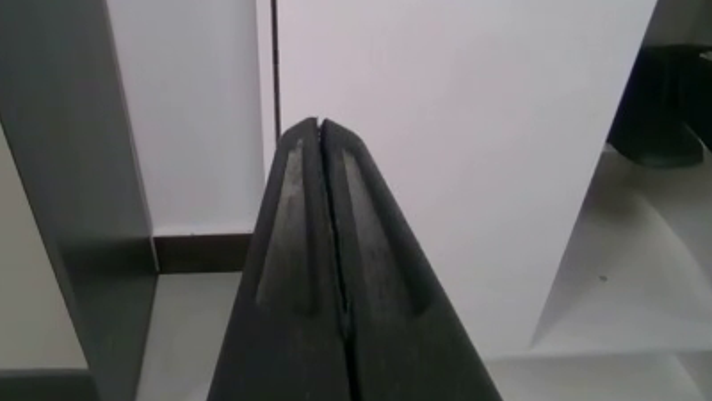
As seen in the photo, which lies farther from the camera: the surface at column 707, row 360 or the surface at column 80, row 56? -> the surface at column 707, row 360
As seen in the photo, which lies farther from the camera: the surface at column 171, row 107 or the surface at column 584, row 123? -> the surface at column 171, row 107
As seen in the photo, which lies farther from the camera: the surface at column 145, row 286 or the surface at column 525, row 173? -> the surface at column 145, row 286
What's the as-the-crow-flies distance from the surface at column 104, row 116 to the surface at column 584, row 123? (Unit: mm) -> about 412 mm
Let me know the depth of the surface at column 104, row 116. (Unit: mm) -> about 537 mm
